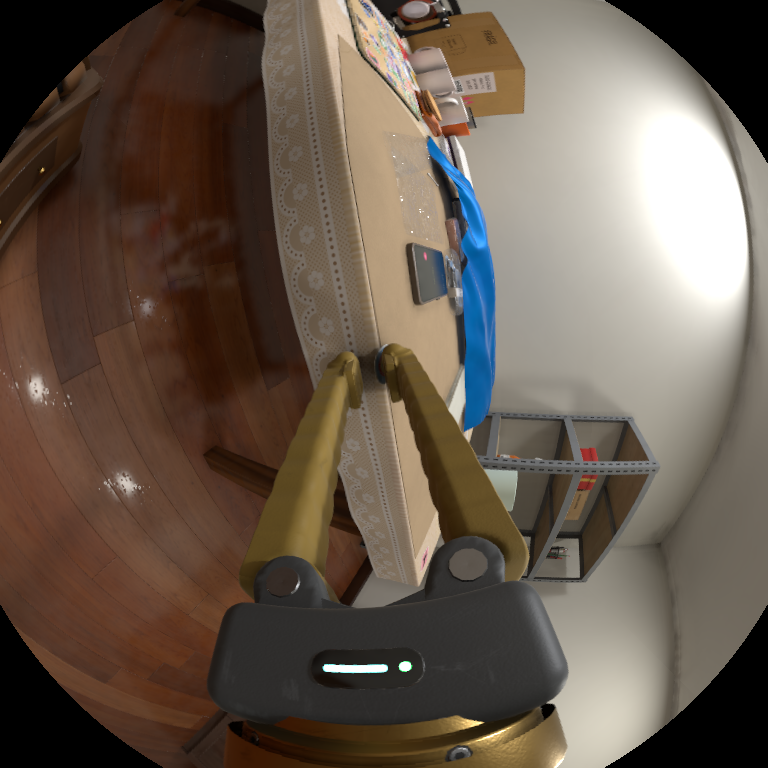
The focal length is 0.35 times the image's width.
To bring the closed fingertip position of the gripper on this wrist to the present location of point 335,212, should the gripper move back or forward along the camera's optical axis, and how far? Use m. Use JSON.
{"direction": "back", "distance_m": 0.040}

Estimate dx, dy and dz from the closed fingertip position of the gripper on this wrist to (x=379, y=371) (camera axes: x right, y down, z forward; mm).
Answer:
(6, 0, 1)

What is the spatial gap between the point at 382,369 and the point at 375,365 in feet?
0.043

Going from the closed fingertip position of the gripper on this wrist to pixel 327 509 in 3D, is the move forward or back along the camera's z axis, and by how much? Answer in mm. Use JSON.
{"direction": "back", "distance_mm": 133}

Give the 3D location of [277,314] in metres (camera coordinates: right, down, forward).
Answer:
(-0.448, -0.292, 1.037)

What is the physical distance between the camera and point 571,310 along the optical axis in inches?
36.66

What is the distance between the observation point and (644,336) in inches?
31.14

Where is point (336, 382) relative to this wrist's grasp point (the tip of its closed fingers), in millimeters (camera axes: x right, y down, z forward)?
(-23, 10, -49)

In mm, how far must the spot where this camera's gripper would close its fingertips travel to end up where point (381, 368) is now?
9

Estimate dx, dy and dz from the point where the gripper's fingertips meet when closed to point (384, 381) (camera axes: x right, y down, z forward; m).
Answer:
(0.011, 0.008, 0.010)

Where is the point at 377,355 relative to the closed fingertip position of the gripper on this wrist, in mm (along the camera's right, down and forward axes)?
(5, -14, -4)

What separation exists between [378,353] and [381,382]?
0.086 feet

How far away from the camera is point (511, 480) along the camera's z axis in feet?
1.669

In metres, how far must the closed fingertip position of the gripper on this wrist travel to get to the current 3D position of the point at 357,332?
0.038

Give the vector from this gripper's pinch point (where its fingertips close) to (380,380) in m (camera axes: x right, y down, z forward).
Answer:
(0.007, 0.008, 0.003)

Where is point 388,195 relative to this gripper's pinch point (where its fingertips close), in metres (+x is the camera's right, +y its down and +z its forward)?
(0.015, -0.193, 0.005)

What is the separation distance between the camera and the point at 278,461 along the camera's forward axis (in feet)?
3.483

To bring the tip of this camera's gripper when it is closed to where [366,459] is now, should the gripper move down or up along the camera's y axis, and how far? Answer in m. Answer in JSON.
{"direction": "down", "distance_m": 0.098}

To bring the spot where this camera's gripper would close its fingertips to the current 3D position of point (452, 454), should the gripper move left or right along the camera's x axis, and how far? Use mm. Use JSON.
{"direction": "right", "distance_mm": 36}
